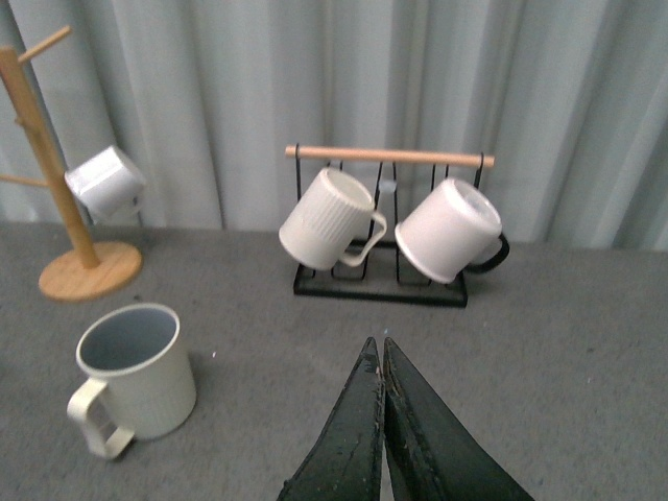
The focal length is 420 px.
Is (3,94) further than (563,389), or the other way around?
(3,94)

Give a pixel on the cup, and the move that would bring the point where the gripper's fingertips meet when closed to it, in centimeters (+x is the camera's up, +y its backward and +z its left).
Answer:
(137, 379), offset (-7.5, -22.3, 16.3)

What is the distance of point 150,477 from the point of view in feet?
1.131

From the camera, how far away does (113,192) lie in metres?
0.514

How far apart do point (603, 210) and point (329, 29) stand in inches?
19.15

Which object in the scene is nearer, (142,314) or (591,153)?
(142,314)

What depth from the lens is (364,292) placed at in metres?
0.548

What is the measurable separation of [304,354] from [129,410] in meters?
0.183

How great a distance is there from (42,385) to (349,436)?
0.483 m

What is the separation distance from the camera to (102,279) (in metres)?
0.563

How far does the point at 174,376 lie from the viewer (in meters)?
0.354

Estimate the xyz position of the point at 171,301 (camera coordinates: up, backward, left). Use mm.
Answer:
(-60, -542, 213)

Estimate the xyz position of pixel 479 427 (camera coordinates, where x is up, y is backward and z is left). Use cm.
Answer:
(-16.1, -38.6, -13.5)

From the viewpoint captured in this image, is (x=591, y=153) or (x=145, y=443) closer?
(x=145, y=443)

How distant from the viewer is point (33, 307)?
1.741 ft

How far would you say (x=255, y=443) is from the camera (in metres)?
0.373

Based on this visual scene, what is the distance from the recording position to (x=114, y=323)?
0.364m

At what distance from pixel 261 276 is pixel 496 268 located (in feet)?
1.115
